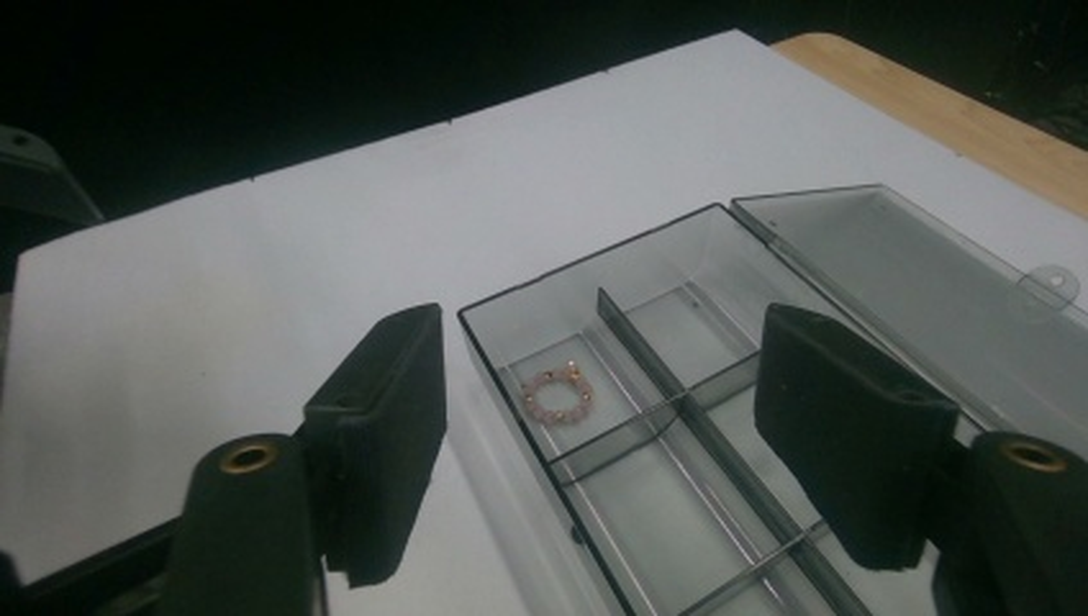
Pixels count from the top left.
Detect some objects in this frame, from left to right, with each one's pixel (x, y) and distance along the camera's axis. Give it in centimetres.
- pink beaded bracelet: [570, 373], 24.3 cm
- clear plastic compartment box: [624, 373], 24.0 cm

